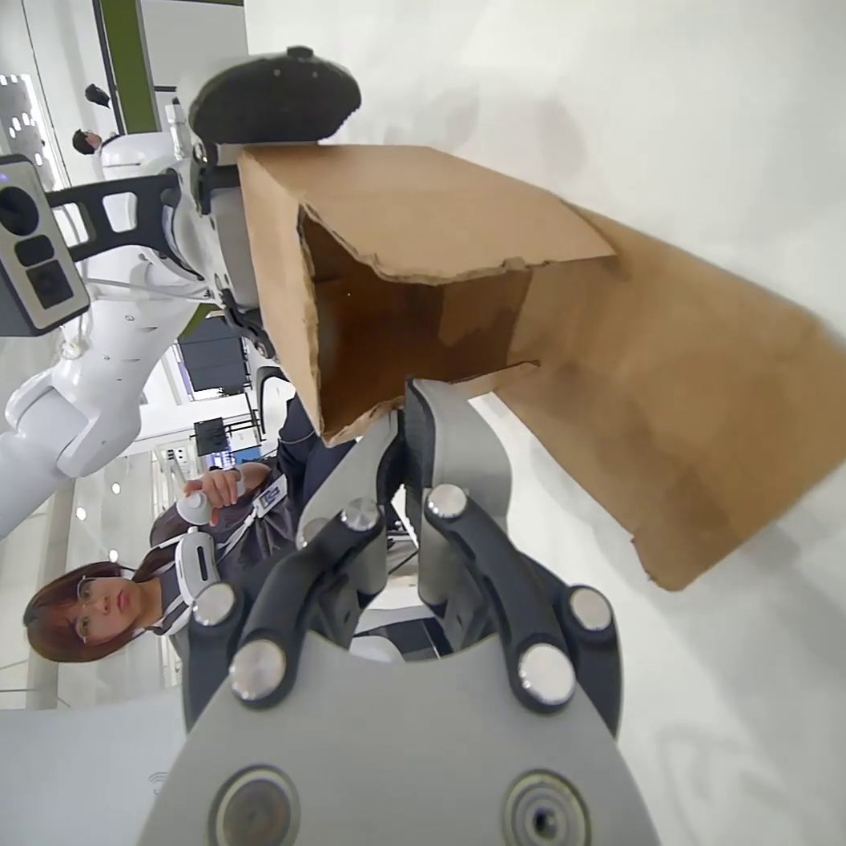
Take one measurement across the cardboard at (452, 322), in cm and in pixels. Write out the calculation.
Physical span ≈ 17.7 cm
Edges: (249, 235), (817, 481)
Span in pixels = sqrt((817 - 249)^2 + (481 - 235)^2) = 619 px
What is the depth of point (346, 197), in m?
0.099
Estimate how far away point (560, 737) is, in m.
0.050
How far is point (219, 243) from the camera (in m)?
0.174
